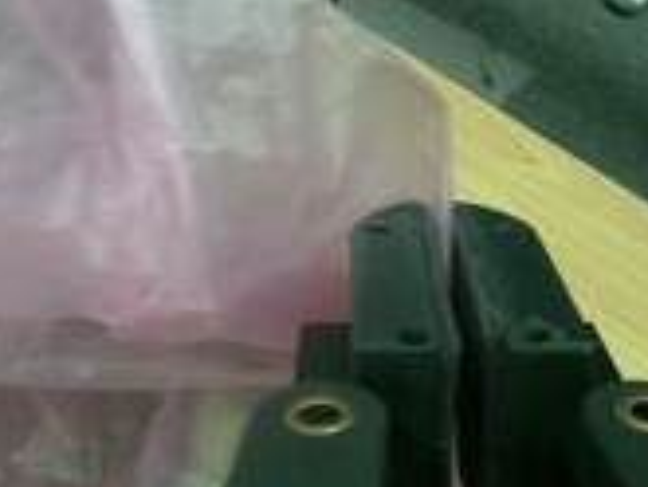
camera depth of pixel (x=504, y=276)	8.9cm.
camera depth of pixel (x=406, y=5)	147.3cm.
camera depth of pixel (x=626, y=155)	133.7cm.
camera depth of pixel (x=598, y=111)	138.4cm.
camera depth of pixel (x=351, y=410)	7.0cm.
